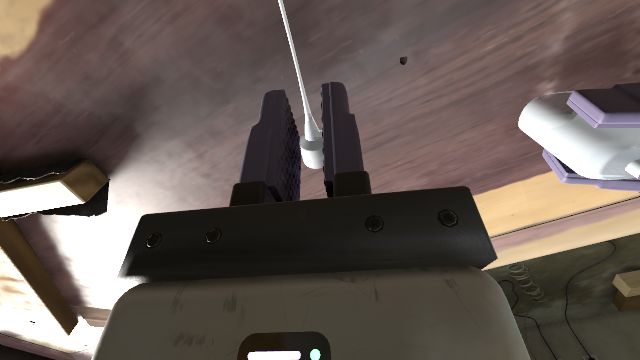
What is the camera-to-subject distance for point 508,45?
0.179 metres

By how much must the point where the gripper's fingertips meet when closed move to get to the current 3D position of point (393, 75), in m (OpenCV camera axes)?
(0.062, -0.049, 0.066)

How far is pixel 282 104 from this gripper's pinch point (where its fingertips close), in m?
0.023

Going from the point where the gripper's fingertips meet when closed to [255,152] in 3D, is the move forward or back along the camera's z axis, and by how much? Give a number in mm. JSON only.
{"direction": "back", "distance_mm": 35}

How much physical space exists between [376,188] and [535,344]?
2.999m

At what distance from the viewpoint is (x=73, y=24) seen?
174 mm

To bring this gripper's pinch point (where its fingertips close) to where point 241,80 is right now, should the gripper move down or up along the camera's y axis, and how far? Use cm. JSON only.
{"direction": "up", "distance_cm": 4.6}

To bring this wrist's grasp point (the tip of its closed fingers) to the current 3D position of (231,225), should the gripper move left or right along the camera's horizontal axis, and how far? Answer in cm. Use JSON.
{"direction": "left", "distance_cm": 1.9}

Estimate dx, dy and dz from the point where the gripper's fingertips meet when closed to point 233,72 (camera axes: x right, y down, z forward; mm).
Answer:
(-62, -51, 66)

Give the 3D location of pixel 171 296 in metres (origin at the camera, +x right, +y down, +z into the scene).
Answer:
(-0.036, 0.028, 0.060)

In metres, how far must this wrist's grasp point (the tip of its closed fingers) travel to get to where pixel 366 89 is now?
0.093

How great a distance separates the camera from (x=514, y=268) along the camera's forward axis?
1.691 metres

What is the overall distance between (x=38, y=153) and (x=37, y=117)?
0.045 meters

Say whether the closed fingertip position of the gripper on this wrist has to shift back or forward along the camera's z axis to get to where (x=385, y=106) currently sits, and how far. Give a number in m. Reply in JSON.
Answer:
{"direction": "forward", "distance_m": 0.081}

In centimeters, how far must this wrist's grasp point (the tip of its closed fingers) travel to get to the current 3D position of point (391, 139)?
12.3

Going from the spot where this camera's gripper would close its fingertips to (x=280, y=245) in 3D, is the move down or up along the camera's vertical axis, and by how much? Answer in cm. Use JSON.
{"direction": "down", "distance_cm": 4.8}

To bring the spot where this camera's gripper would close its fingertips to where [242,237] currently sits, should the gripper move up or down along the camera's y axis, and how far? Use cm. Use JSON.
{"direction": "down", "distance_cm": 4.7}

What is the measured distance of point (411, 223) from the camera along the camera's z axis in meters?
0.062

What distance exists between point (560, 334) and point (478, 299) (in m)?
3.197

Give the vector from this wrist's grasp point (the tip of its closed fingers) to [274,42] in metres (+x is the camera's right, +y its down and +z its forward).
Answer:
(-0.028, -0.067, 0.052)
